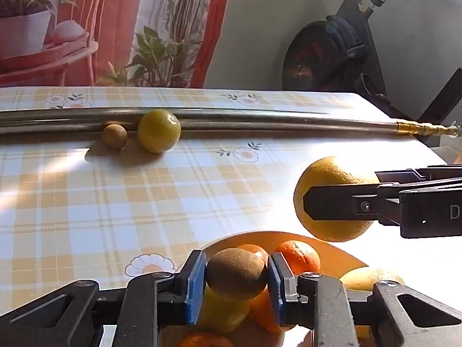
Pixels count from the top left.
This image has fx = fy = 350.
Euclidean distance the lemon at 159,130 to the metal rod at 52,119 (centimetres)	12.2
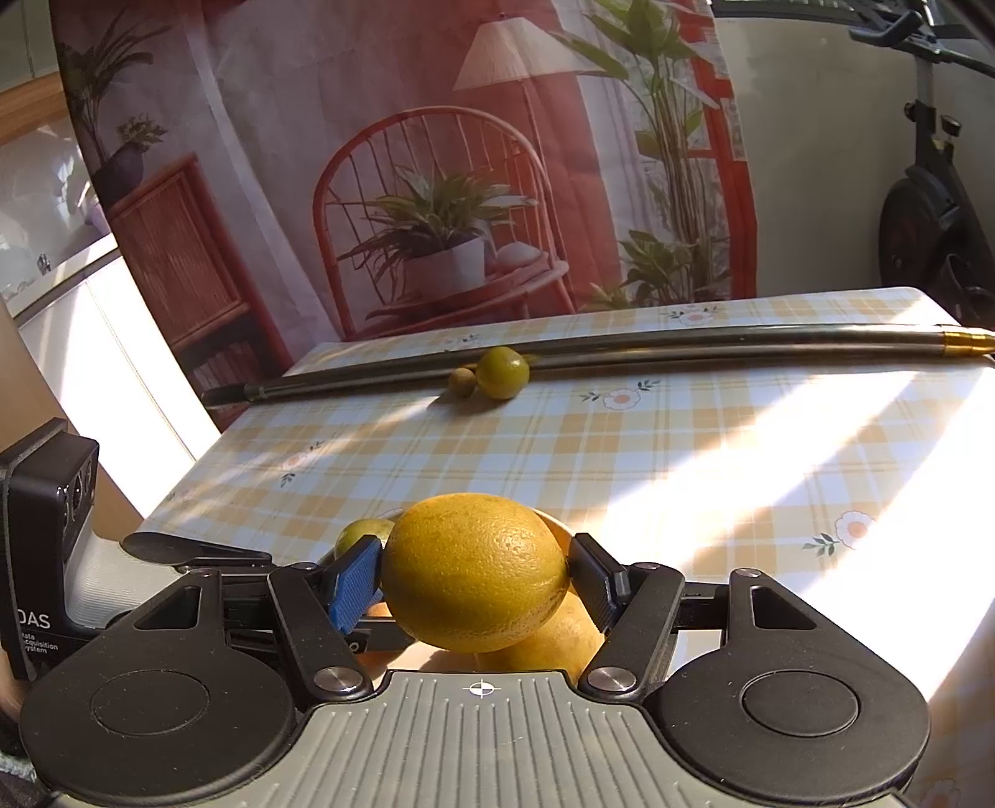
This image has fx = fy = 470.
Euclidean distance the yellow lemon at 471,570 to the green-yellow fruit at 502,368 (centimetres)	30.3
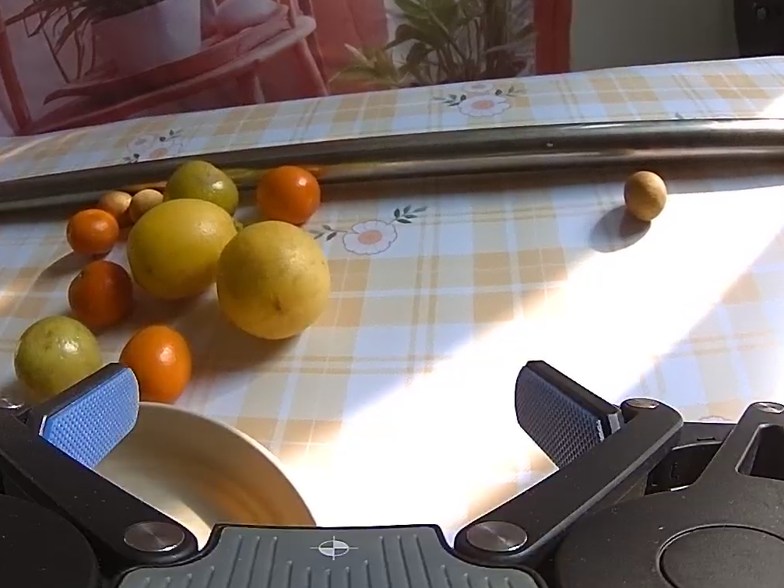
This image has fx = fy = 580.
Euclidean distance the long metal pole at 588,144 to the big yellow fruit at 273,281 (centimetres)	20.7
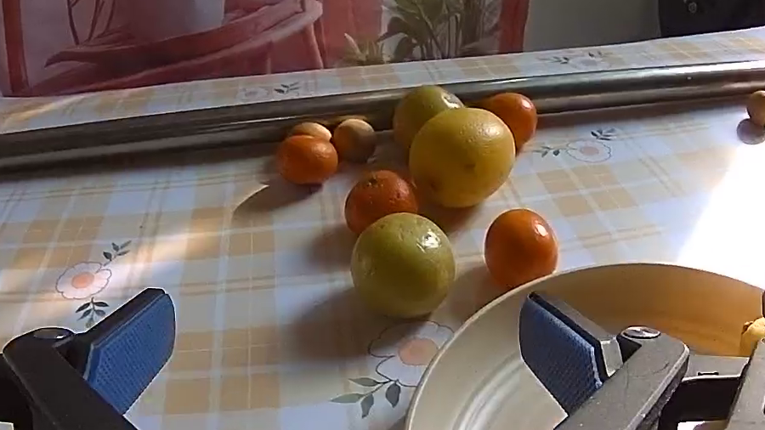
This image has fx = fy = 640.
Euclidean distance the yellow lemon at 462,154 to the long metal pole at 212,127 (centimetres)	17.6
